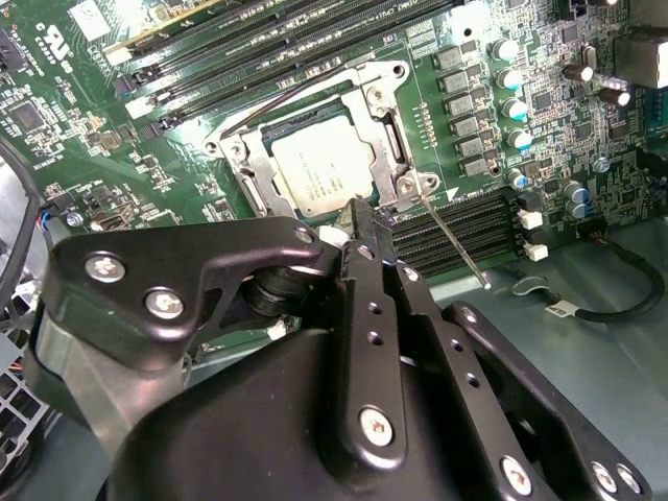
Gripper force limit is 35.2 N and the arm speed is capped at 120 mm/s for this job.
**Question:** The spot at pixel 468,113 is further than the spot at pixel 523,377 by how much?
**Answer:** around 0.088 meters

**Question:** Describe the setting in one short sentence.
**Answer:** A green circuit board lies over a smooth grey surface, with cables around its edges.

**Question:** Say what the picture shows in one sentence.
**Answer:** A black robotic gripper reaches over a green computer motherboard, near a processor in a metal-framed socket with memory slots on either side.

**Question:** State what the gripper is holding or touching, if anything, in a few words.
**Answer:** Nothing clearly held; fingertips by the processor socket

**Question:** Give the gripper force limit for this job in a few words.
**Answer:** 35.2 N

